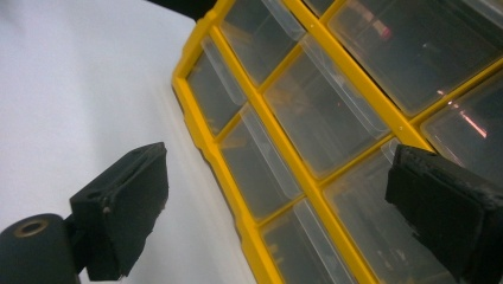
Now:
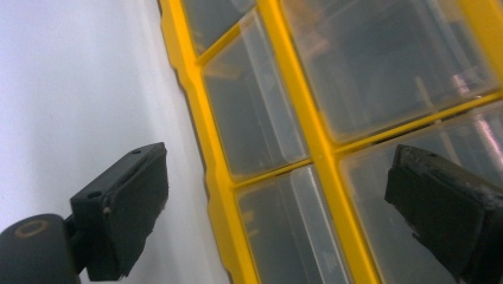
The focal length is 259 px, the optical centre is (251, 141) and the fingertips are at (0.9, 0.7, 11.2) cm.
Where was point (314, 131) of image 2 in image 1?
[303, 174]
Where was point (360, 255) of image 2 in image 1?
[351, 253]
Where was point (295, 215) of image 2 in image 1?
[304, 237]
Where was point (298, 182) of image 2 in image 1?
[299, 211]
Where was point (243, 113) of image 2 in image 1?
[254, 170]
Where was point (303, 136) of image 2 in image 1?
[296, 179]
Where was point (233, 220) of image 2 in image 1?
[262, 252]
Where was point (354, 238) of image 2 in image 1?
[344, 242]
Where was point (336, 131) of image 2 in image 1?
[317, 171]
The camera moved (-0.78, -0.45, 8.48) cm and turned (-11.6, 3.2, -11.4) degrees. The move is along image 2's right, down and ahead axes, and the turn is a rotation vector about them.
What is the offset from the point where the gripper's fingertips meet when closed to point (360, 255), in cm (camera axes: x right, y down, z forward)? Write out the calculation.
Match in image 1: (351, 253)
Lens distortion: small
With the camera's turn undone = (351, 253) rotated by (11.6, -3.2, 11.4) degrees = (312, 208)
Shift in x = 312 - 360 = -48 px
Pixels from centre = 312 - 251 = 61 px
Depth = (focal length * move right - pixels from centre * move ahead) / shift = (259 * (-0.78) - 61 * 8.48) / (-48) = (-202.02 - 517.28) / (-48) = -719.3 / (-48) = 15.0 cm
Right of the camera = (x - centre x) * depth / focal length = (360 - 251) * 15.0 / 259 = 6.3 cm
Down from the camera = (y - centre y) * depth / focal length = (255 - 141) * 15.0 / 259 = 6.6 cm
From the fingertips = (right, down, depth) - fingertips = (6.3, 6.6, 15.0) - (0.9, 0.7, 11.2) = (5.4, 5.9, 3.8) cm
Would the fingertips close on that exact spot? no
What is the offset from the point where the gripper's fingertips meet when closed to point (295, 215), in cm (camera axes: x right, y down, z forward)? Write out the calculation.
Match in image 1: (304, 237)
Lens distortion: small
With the camera's turn undone = (304, 237) rotated by (11.6, -3.2, 11.4) degrees = (273, 187)
Shift in y = 187 - 215 = -28 px
Pixels from centre = 187 - 141 = 46 px
Depth = (focal length * move down - pixels from centre * move ahead) / shift = (259 * (-0.45) - 46 * 8.48) / (-28) = (-116.55 - 390.08) / (-28) = -506.63 / (-28) = 18.1 cm
Right of the camera = (x - centre x) * depth / focal length = (295 - 251) * 18.1 / 259 = 3.1 cm
Down from the camera = (y - centre y) * depth / focal length = (215 - 141) * 18.1 / 259 = 5.2 cm
From the fingertips = (right, down, depth) - fingertips = (3.1, 5.2, 18.1) - (0.9, 0.7, 11.2) = (2.2, 4.5, 6.9) cm
Would the fingertips close on that exact spot? no
